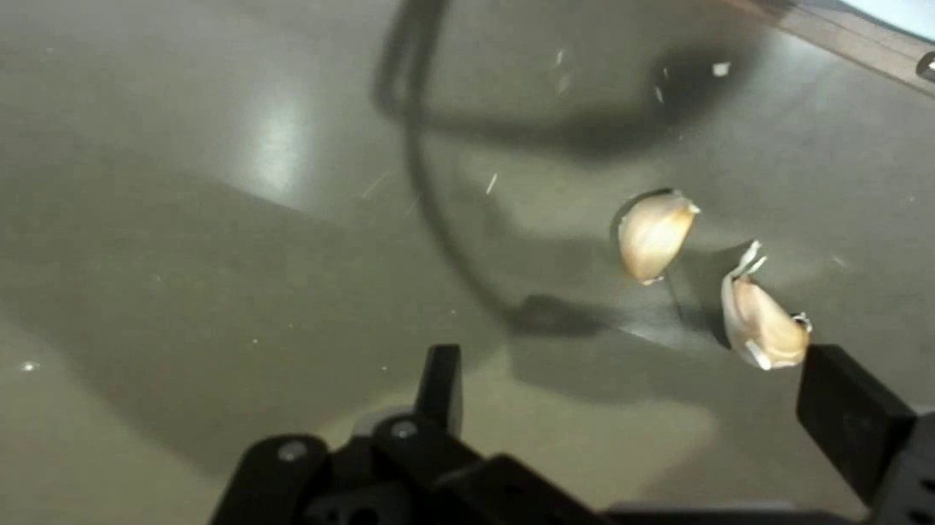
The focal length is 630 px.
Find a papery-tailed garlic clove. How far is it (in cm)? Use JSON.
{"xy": [770, 328], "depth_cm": 20.7}
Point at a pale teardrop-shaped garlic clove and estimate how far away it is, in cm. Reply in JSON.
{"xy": [656, 236], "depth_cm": 19.4}
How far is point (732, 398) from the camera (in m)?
0.229
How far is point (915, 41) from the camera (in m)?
0.175
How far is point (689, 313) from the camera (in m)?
0.215
